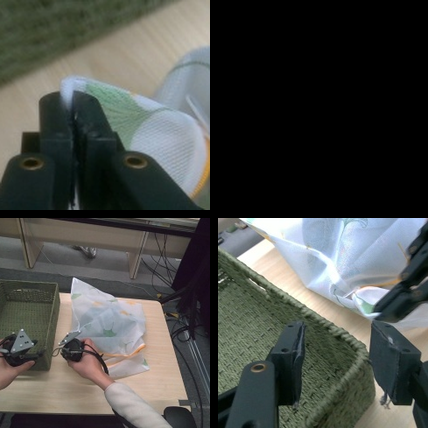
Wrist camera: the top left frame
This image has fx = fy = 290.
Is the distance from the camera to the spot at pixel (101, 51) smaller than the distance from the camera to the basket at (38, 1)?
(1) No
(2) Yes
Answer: 1
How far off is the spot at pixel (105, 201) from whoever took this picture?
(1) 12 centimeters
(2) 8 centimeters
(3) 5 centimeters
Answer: 2
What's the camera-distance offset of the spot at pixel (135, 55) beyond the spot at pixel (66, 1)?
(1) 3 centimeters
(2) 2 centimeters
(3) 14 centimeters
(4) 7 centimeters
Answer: 4
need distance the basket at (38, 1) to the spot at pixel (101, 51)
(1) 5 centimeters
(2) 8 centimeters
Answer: 2
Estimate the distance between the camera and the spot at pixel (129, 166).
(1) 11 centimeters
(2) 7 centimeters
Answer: 2
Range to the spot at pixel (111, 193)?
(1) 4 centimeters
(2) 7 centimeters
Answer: 2
